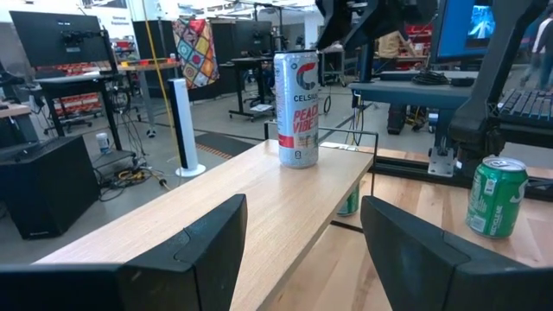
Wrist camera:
Does the green can @ x=499, y=181 appear on the left or right relative to the tool tip? Right
How far forward must the end effector still travel before its fingertips draw level with the silver can @ x=296, y=76? Around 0.264 m
The green can @ x=499, y=181 — how far ahead of the fingertips along the approach axis? Around 0.281 m
